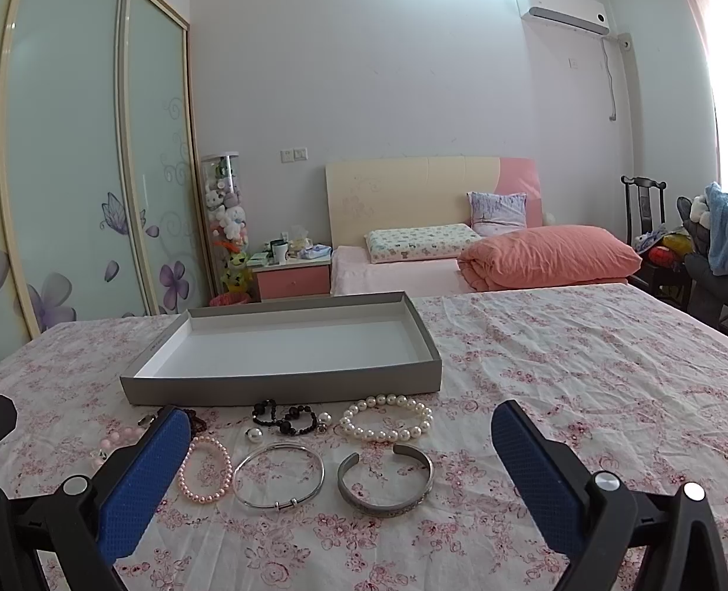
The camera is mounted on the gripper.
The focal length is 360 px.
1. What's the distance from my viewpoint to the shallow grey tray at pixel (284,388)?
316 millimetres
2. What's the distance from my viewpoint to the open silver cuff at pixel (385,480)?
231 millimetres
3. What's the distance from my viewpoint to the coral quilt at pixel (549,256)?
1217 millimetres
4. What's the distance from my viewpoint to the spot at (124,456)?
70 millimetres
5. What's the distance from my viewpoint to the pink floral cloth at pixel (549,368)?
348 millimetres
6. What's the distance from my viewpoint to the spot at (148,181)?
1586 millimetres
